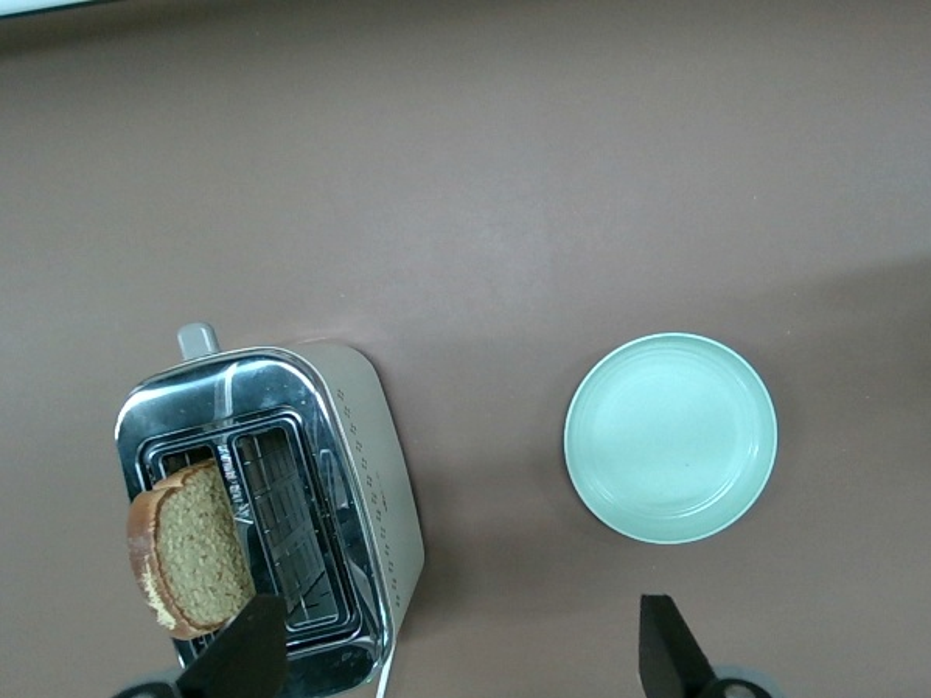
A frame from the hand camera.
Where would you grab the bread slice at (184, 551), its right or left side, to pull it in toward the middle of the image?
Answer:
Right
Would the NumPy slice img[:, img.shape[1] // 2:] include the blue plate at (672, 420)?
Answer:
Yes
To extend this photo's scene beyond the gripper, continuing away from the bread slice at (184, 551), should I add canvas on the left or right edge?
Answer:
Right
